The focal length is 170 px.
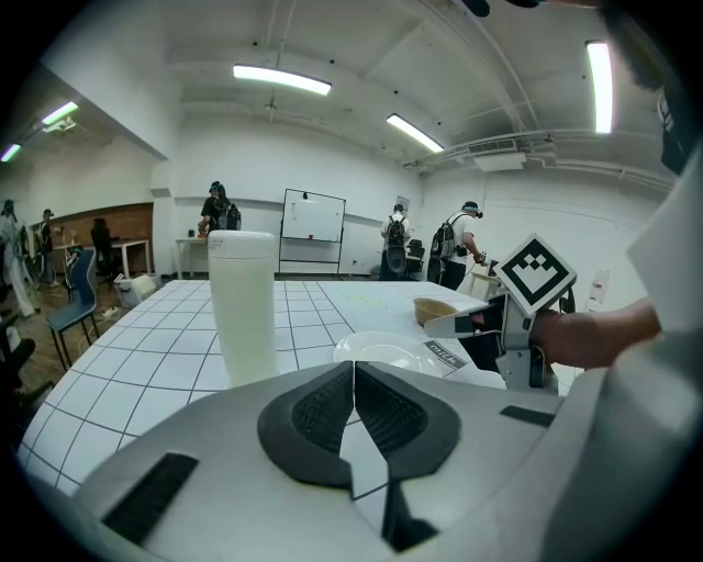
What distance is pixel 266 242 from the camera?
0.136 meters

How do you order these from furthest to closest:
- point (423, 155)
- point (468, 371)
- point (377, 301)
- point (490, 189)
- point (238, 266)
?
point (423, 155) > point (490, 189) > point (377, 301) > point (468, 371) > point (238, 266)

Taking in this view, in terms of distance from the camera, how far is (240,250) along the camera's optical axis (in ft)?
0.387

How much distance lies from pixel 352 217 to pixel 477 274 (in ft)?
9.120

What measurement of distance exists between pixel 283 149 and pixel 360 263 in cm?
303.3

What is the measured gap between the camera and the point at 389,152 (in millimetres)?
3332

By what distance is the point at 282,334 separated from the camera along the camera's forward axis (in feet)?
0.918

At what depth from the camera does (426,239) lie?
167.54 inches

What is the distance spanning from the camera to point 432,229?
160.67 inches

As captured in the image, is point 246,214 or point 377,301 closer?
point 377,301

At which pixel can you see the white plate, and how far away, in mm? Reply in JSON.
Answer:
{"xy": [379, 355], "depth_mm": 258}

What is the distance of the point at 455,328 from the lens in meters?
0.185

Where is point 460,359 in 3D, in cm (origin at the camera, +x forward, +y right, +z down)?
(26.2, 20.1, 14.8)

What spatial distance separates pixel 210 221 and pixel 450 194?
4.884 meters

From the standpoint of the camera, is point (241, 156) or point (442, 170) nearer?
point (241, 156)

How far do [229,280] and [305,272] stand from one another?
349.5 cm

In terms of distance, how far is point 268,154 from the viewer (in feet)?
8.132

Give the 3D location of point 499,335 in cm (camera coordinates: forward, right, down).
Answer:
(14.3, 16.0, 6.0)
